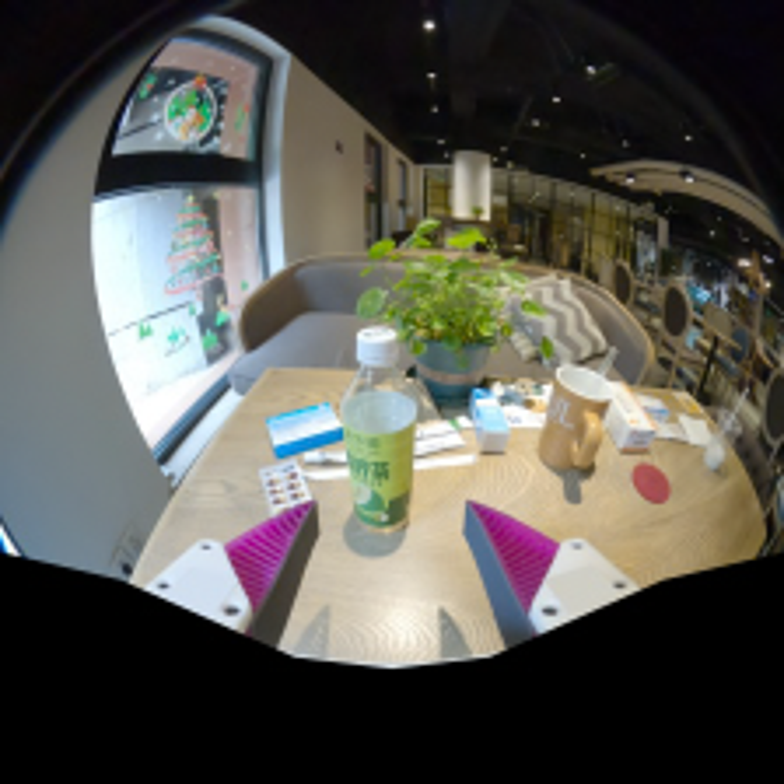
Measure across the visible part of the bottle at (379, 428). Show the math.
Physical size ≈ 5.6 cm
Endpoints: (344, 428), (414, 428)
Size in the image = 414 - 344 = 70 px
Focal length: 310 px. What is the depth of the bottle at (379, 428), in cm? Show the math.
Depth = focal length × physical size / size in the image = 310 × 5.6 / 70 = 24.8 cm
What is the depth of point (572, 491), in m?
0.347
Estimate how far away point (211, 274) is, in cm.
113.4
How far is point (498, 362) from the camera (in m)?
1.163
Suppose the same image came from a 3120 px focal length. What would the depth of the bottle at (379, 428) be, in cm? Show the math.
Depth = focal length × physical size / size in the image = 3120 × 5.6 / 70 = 249.6 cm
